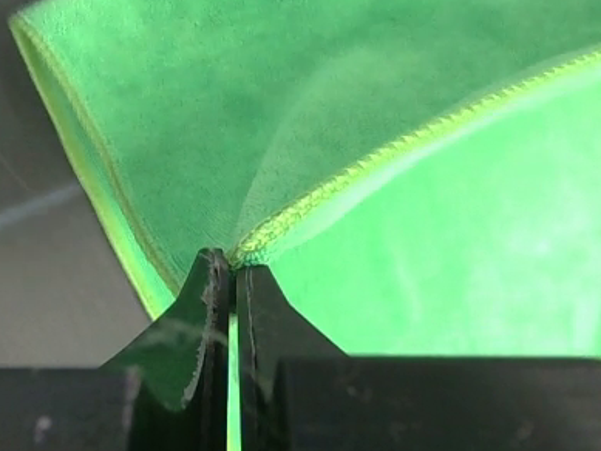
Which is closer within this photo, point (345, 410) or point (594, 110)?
point (345, 410)

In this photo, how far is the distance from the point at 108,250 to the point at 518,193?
0.219 m

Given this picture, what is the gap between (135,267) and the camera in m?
0.257

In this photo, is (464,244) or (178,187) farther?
(464,244)

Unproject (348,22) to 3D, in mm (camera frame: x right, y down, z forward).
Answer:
(21, -88, 261)

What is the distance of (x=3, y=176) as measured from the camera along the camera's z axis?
0.230 m

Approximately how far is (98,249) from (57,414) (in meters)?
0.231

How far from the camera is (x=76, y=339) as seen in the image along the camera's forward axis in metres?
0.254

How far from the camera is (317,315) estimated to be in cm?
30.2

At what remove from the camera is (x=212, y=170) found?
0.747 feet

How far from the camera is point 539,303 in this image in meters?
0.361

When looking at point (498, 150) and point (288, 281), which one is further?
point (498, 150)

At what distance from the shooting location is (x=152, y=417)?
0.040 metres

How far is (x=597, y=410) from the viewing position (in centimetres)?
3.4

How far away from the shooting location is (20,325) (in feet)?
0.798

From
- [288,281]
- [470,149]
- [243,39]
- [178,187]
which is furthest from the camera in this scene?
[470,149]

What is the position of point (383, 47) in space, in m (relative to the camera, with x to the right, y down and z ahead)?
(0.035, -0.076, 0.258)

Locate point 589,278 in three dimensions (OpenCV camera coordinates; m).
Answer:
(0.170, 0.031, 0.374)

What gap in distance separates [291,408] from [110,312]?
240mm

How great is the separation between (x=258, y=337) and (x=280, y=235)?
0.155 feet

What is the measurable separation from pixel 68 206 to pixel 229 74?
0.280ft

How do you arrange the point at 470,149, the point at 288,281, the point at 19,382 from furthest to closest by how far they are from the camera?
the point at 470,149
the point at 288,281
the point at 19,382

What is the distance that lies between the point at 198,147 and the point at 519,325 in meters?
0.223
